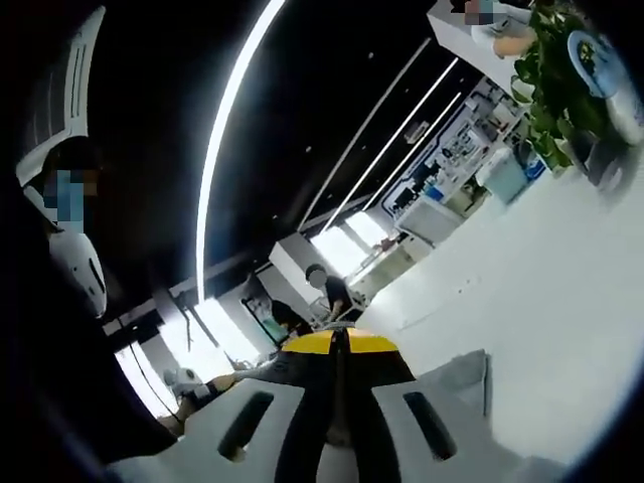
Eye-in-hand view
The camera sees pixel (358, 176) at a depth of 5.24 meters.
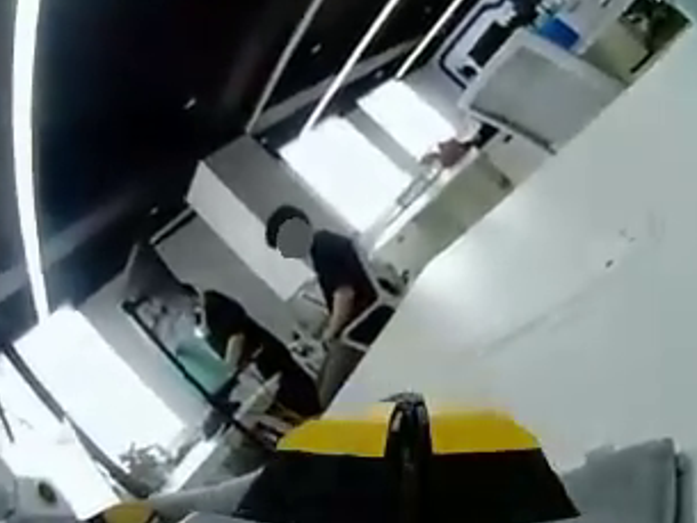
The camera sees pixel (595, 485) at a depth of 0.23 meters.
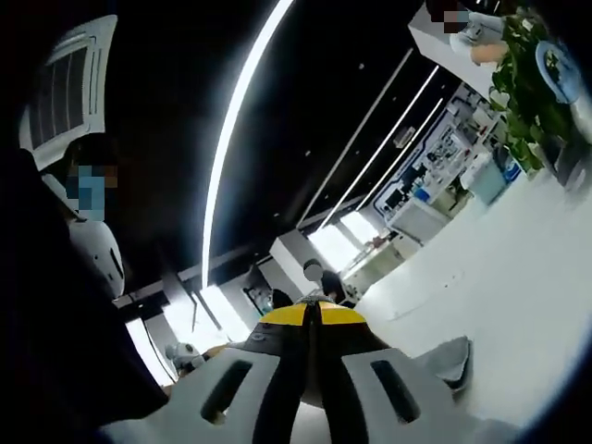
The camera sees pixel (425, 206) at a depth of 1.01 meters.
